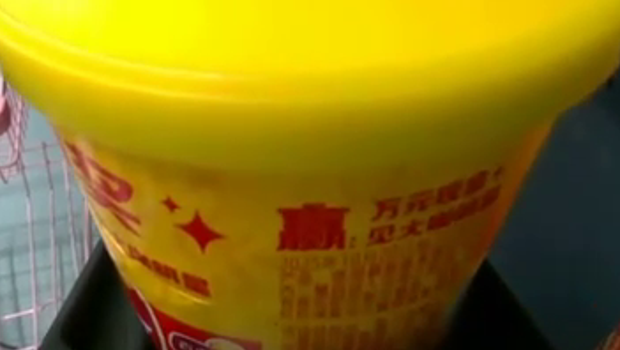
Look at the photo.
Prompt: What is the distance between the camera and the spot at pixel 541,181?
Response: 0.355 m.

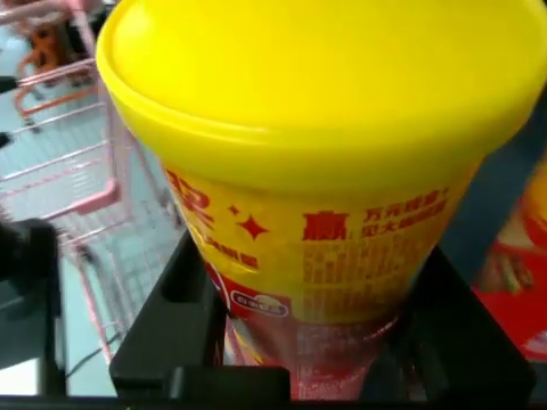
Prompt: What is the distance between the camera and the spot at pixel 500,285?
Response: 0.222 m.

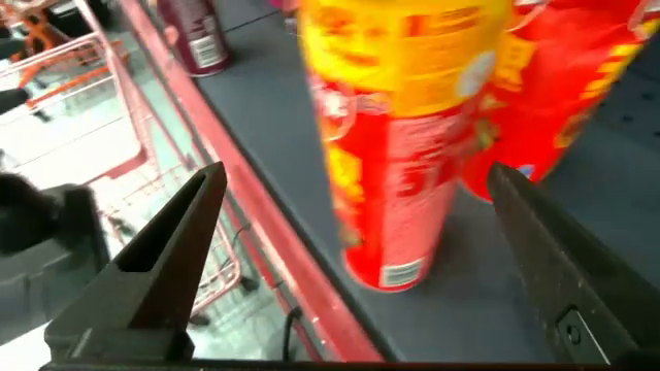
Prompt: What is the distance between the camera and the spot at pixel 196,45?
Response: 0.393 m.

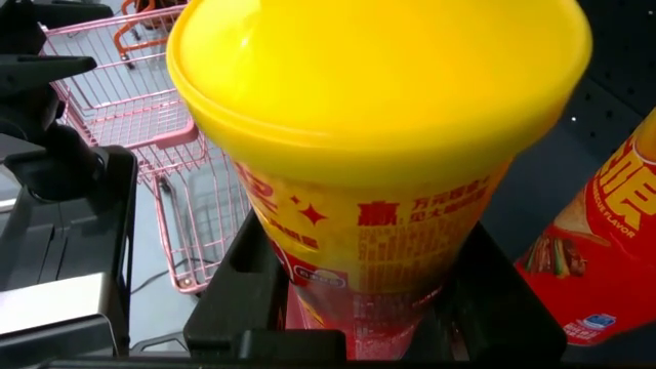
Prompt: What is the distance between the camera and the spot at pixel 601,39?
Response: 0.301 m.

